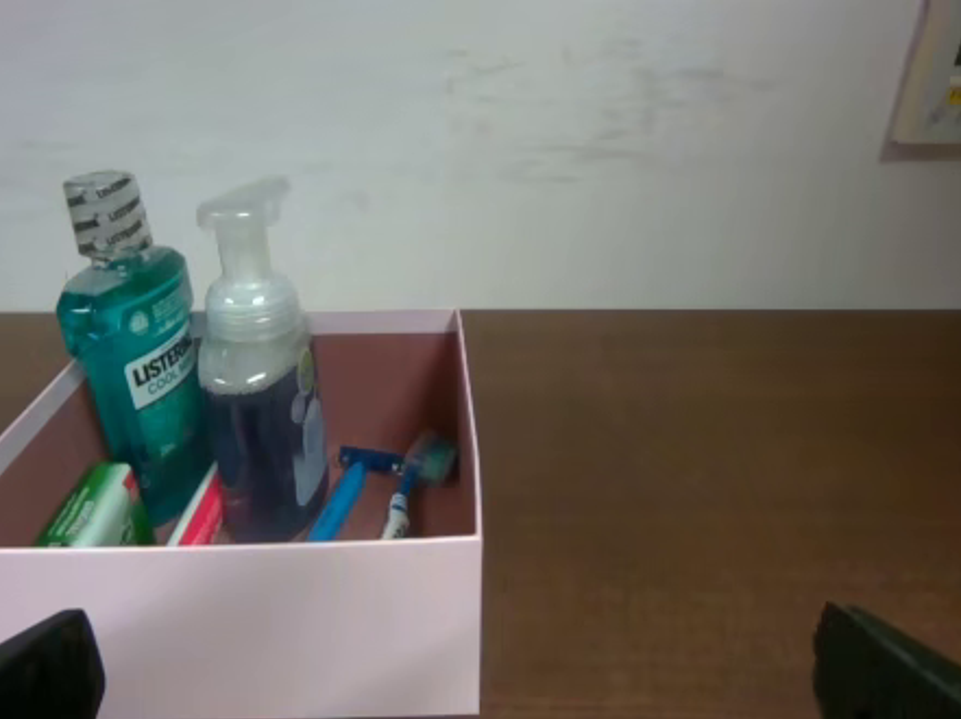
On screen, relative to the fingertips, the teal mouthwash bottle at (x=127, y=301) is higher.
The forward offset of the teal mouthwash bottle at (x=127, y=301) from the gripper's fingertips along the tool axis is 232 mm.
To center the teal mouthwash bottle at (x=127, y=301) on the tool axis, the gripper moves 141 mm to the left and 25 mm down.
